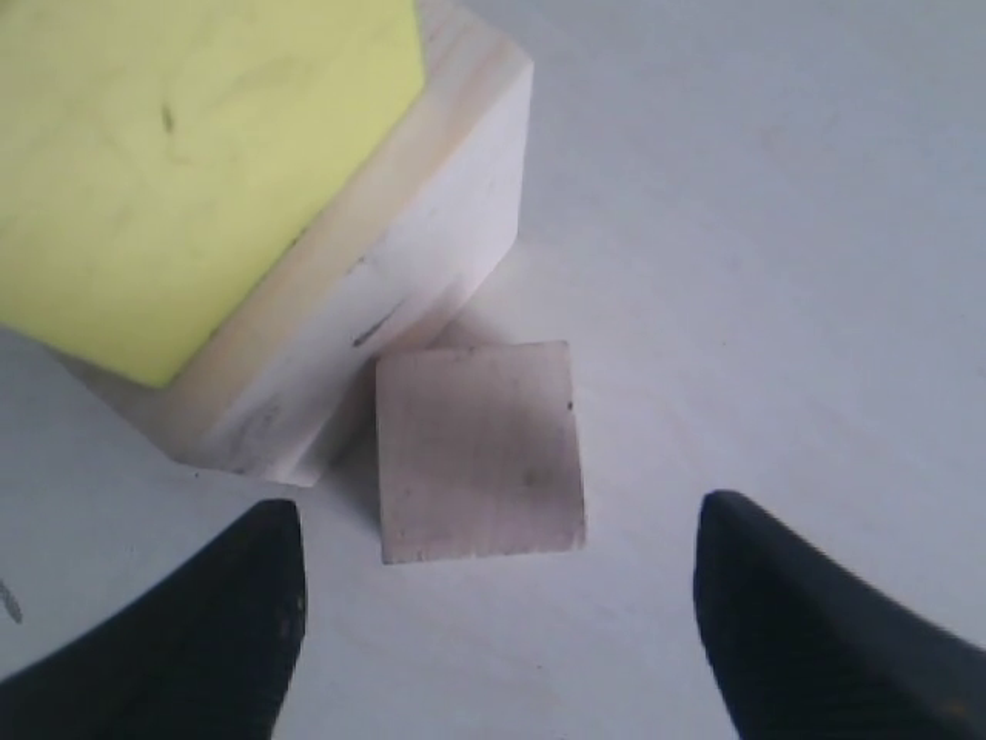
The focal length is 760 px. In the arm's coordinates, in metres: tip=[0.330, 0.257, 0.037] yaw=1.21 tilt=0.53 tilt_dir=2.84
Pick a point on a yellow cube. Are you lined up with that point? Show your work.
Yellow cube: pixel (179, 134)
Spot straight below the gripper: (500, 542)
Offset right in the image ≈ -0.032 m
Offset up in the image ≈ 0.046 m
Image right, in the arm's axes = (cos(yaw), sin(yaw)) = (cos(1.21), sin(1.21)) = (0.353, 0.936)
Image up, in the arm's axes = (-sin(yaw), cos(yaw)) = (-0.936, 0.353)
Move = offset right × image right + offset up × image up = -0.032 × (0.353, 0.936) + 0.046 × (-0.936, 0.353) = (-0.054, -0.014) m
Goal = tip + move = (0.330, 0.257) + (-0.054, -0.014) = (0.276, 0.243) m
Length of the move = √((-0.054)² + (-0.014)²) = 0.056 m
Lined up (within 0.02 m)? 0.056 ≥ 0.02, so no
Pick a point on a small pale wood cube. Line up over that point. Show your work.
Small pale wood cube: pixel (481, 470)
Spot straight below the gripper: (500, 542)
Offset right in the image ≈ -0.004 m
Offset up in the image ≈ 0.013 m
Image right, in the arm's axes = (cos(yaw), sin(yaw)) = (cos(1.21), sin(1.21)) = (0.353, 0.936)
Image up, in the arm's axes = (-sin(yaw), cos(yaw)) = (-0.936, 0.353)
Move = offset right × image right + offset up × image up = -0.004 × (0.353, 0.936) + 0.013 × (-0.936, 0.353) = (-0.014, 0.001) m
Goal = tip + move = (0.330, 0.257) + (-0.014, 0.001) = (0.316, 0.258) m
Length of the move = √((-0.014)² + 0.001²) = 0.014 m
Lined up before moving (within 0.02 m)? 0.014 < 0.02, so yes
